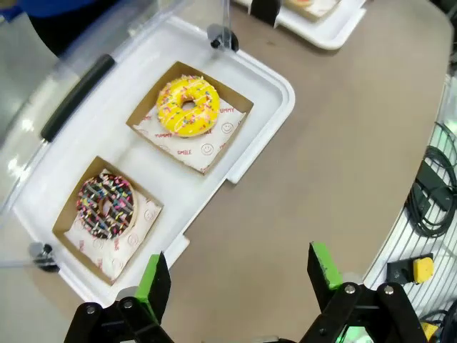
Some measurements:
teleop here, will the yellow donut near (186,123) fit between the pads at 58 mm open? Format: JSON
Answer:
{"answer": false}
